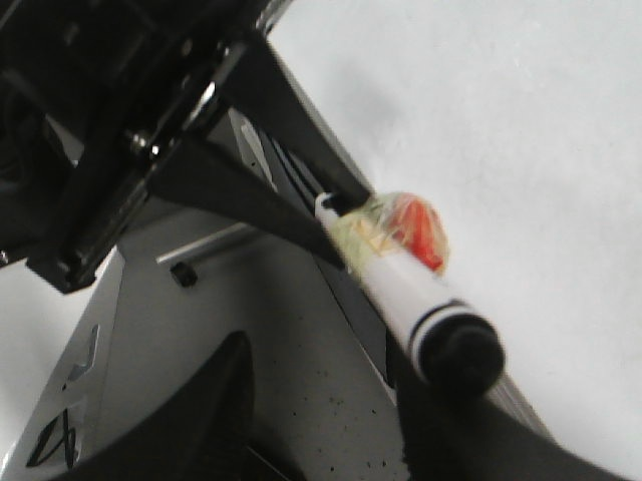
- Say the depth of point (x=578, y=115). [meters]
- 0.208 m
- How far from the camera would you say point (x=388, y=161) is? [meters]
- 0.281 m
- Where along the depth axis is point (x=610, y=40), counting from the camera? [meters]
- 0.200 m
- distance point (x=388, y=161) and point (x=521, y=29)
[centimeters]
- 9.3 cm
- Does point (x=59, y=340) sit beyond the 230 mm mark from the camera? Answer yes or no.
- yes
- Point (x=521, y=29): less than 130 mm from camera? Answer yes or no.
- no
